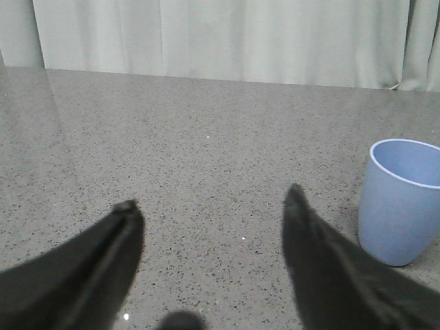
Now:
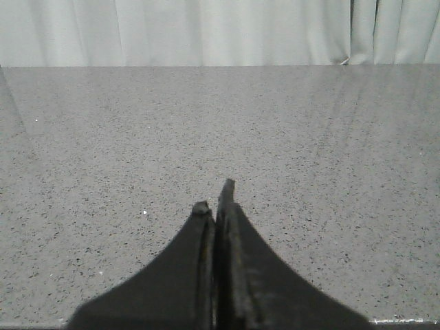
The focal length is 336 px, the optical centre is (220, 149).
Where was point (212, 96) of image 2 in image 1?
[251, 116]
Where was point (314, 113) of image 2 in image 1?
[360, 145]
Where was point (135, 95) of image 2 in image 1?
[173, 109]
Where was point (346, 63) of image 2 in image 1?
[396, 88]
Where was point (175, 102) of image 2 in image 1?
[212, 121]
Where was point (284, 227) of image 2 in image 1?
hidden
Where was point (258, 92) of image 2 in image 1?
[299, 115]
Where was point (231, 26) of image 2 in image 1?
[275, 42]
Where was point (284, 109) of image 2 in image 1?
[327, 138]
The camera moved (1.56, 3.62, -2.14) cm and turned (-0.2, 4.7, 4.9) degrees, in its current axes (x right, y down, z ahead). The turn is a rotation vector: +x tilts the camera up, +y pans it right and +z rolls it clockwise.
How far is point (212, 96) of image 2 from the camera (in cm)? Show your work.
Same point in image 1: (251, 116)
Lens distortion: small
With the camera's turn undone = (251, 116) rotated by (0.2, -4.7, -4.9) degrees = (220, 114)
Parallax in y = 114 - 96 = 18 px
Pixels from centre = 114 - 149 = -35 px
Depth = (focal length · move down - pixels from centre · move ahead) / parallax = (336 · 3.62 - (-35) · (-2.14)) / 18 = (1216.32 - 74.9) / 18 = 1141.42 / 18 = 63.4 cm
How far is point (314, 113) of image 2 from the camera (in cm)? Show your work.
Same point in image 1: (360, 145)
Lens distortion: small
With the camera's turn undone = (360, 145) rotated by (0.2, -4.7, -4.9) degrees = (328, 134)
Parallax in y = 134 - 113 = 21 px
Pixels from centre = 134 - 149 = -15 px
Depth = (focal length · move down - pixels from centre · move ahead) / parallax = (336 · 3.62 - (-15) · (-2.14)) / 21 = (1216.32 - 32.1) / 21 = 1184.22 / 21 = 56.4 cm
